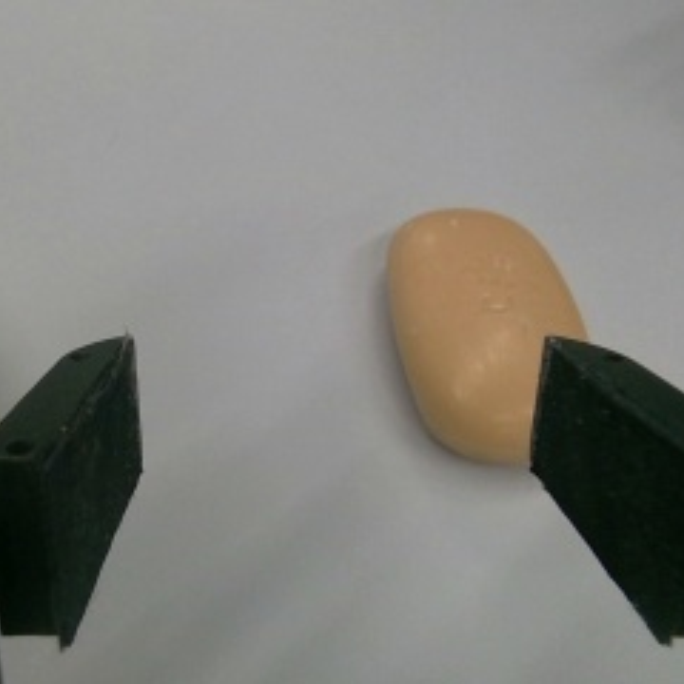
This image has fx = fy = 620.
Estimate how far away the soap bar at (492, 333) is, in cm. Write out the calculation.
Actual span ≈ 5.5 cm
Edge pixels: (402, 361), (576, 308)
Span in pixels = √((576 - 402)² + (361 - 308)²) = 182 px
Distance from the camera = focal length × actual span / span in pixels = 620 × 5.5 / 182 = 18.7 cm
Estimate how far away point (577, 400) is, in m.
0.089
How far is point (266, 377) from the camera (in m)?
0.191
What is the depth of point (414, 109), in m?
0.275
